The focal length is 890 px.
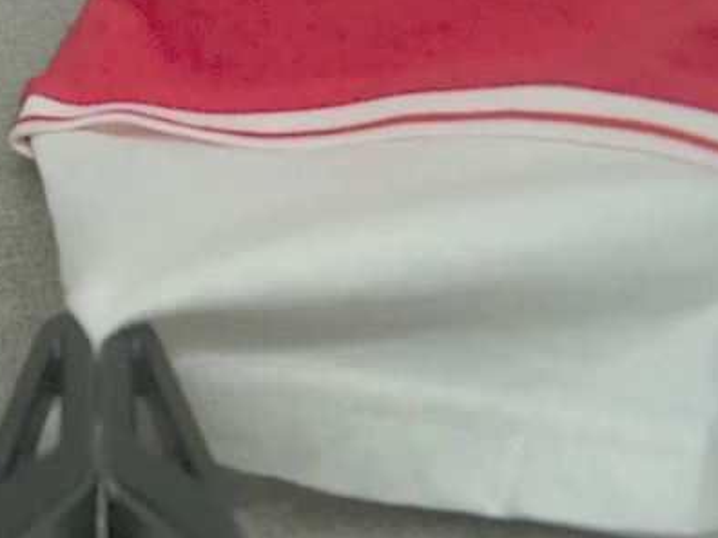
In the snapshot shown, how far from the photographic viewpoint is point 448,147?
0.548 feet

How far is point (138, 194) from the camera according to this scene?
5.97 inches

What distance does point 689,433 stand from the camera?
0.162 metres

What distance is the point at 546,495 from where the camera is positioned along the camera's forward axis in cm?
15.1

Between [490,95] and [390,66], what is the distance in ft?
0.071

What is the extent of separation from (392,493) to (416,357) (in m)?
0.022

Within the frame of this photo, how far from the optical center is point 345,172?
159 millimetres

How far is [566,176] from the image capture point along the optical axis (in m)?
0.162

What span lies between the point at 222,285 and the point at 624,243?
0.229 feet

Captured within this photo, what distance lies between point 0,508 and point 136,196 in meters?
0.088

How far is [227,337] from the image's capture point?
0.128m

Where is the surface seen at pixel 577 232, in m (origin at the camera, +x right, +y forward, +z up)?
(0.034, 0.155, 0.006)

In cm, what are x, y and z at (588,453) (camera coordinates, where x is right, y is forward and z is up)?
(3.6, 15.6, -3.0)

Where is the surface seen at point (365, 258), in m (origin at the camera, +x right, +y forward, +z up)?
(0.001, 0.139, 0.002)

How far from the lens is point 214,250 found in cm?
13.1

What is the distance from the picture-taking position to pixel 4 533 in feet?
0.222
